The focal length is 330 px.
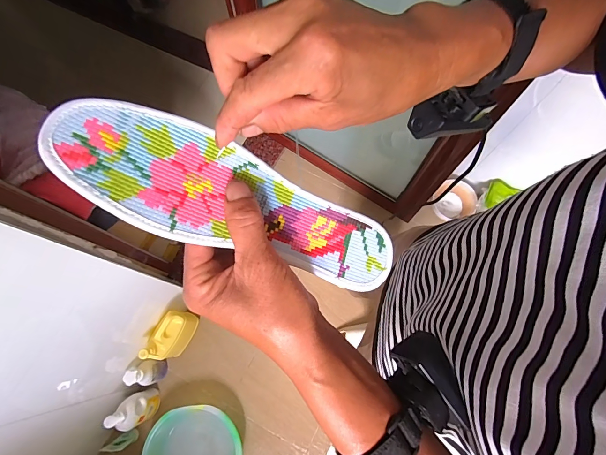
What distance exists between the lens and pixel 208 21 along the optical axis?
5.542 ft

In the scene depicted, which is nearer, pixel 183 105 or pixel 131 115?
pixel 131 115

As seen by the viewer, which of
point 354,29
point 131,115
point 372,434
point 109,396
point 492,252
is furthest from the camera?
point 109,396

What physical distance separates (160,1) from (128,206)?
1869 mm

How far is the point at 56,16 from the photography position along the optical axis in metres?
1.738

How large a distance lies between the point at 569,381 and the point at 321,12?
21.0 centimetres

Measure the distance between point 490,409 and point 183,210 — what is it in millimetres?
213

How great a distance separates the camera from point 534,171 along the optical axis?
115.8cm

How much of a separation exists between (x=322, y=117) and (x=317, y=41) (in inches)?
1.83

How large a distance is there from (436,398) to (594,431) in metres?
0.094

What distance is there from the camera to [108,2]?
1.838 meters

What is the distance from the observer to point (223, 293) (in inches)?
7.74

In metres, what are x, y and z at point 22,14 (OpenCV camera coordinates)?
(-1.554, -1.177, 1.837)

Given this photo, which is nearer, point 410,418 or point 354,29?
point 354,29

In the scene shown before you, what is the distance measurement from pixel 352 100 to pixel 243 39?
6.2cm

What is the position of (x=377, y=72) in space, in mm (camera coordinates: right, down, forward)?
(38, -78, 166)

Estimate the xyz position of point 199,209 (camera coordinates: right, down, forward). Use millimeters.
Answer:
(-63, -11, 204)

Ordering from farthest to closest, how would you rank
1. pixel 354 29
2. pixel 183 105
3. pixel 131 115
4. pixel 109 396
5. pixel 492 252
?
pixel 183 105 > pixel 109 396 > pixel 492 252 > pixel 131 115 > pixel 354 29

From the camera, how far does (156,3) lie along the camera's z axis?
1.600m

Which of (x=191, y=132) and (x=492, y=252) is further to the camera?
(x=492, y=252)

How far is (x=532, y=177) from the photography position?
3.832 feet

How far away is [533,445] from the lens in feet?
0.524

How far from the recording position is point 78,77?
72.51 inches
